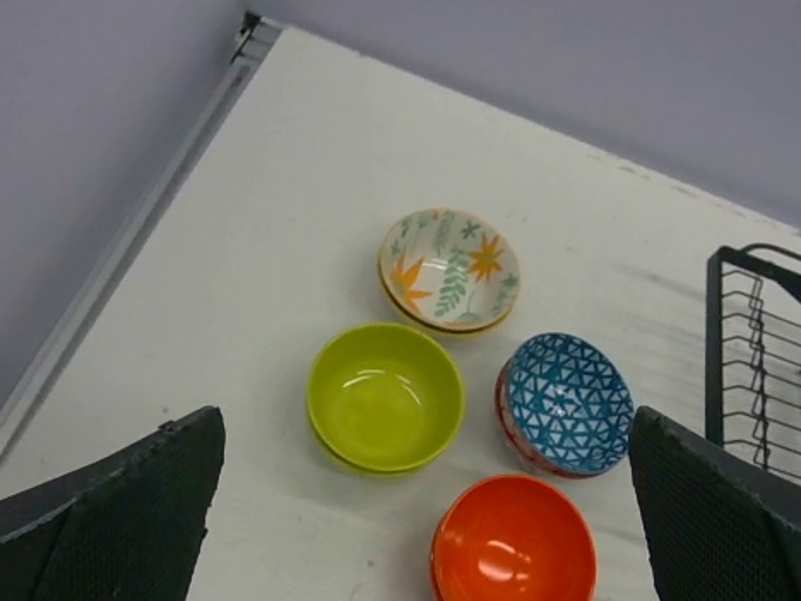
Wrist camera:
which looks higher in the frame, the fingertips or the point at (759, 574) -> the fingertips
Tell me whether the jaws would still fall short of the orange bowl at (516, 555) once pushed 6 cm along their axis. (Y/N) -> Y
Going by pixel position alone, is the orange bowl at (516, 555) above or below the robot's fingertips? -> below
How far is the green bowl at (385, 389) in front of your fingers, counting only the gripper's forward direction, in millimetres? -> 239 mm
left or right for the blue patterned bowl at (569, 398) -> right
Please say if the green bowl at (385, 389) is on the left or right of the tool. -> left
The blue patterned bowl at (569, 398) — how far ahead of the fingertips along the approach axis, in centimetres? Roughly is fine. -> 26 cm
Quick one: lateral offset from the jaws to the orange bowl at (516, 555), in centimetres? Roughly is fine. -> 5 cm right
